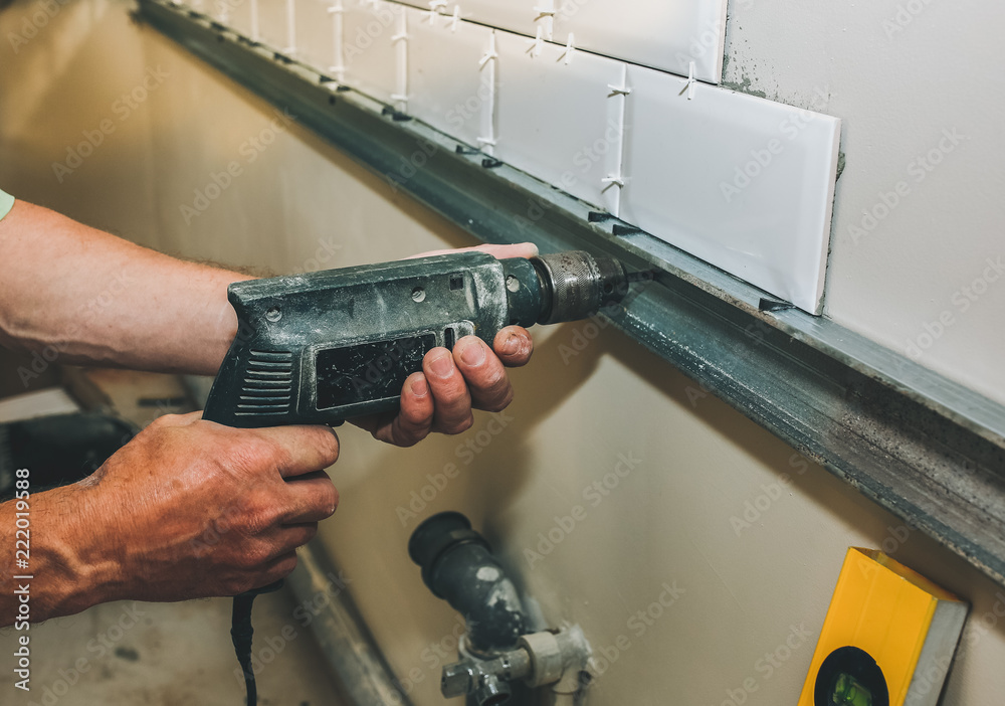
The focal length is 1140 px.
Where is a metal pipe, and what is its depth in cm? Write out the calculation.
Pixel: (468, 580)
Edge pixels: (427, 519), (513, 647)
Apparent span = sqrt((513 - 427)^2 + (647 - 519)^2) = 154 px
Real span ≈ 11.8 cm
Distance from the camera = focal length * real span / apparent span = 1140 * 11.8 / 154 = 87.4 cm
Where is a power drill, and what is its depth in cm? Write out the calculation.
Pixel: (384, 329)
Edge pixels: (215, 380), (619, 262)
Apparent span = sqrt((619 - 215)^2 + (380 - 262)^2) = 421 px
Real span ≈ 24.9 cm
Distance from the camera = focal length * real span / apparent span = 1140 * 24.9 / 421 = 67.4 cm
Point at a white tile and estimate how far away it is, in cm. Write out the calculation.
Pixel: (732, 181)
Edge pixels: (629, 97), (826, 255)
Apparent span = sqrt((826 - 629)^2 + (255 - 97)^2) = 253 px
Real span ≈ 13.7 cm
Distance from the camera = focal length * real span / apparent span = 1140 * 13.7 / 253 = 61.7 cm
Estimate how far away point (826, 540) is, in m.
0.596
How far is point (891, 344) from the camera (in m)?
0.557
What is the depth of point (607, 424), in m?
0.765
